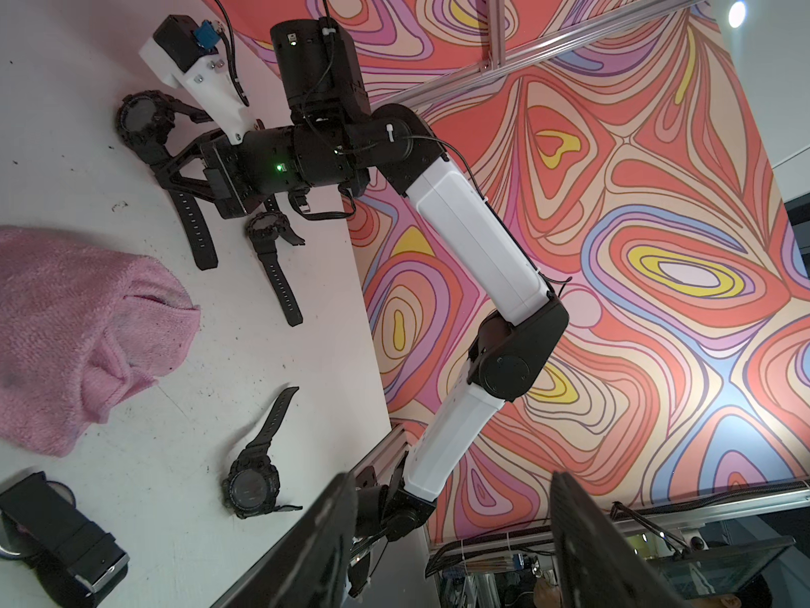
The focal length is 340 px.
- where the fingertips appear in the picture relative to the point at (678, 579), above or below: above
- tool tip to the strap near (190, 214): 0.416m
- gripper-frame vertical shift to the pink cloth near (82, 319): 0.022m down
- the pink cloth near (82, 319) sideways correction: 0.238m left
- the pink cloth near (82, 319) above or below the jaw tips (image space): above
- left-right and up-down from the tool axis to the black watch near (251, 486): 0.200m left, then 0.223m down
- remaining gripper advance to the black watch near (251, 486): 0.163m
